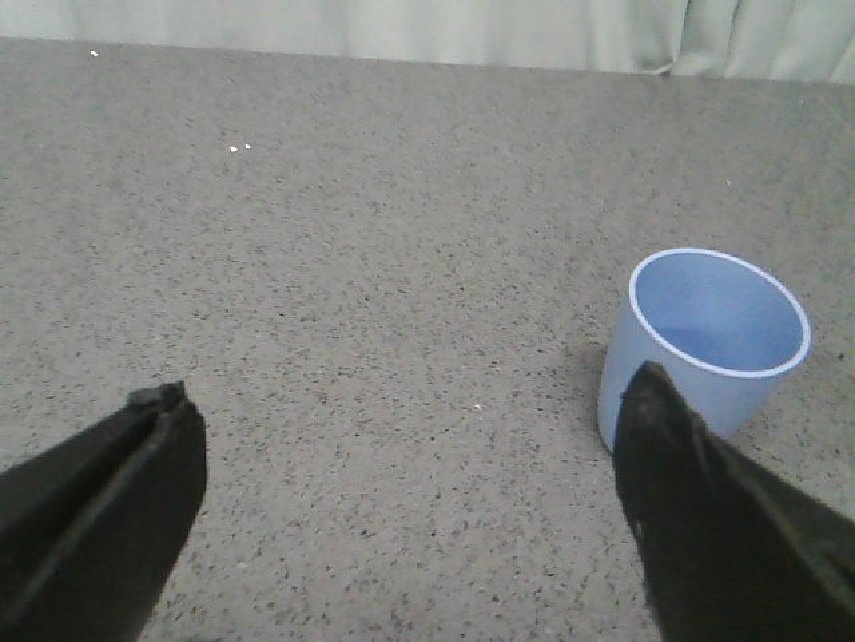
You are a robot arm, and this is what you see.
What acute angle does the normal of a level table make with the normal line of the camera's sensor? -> around 43°
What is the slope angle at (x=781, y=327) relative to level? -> around 82°
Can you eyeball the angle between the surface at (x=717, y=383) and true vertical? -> around 4°
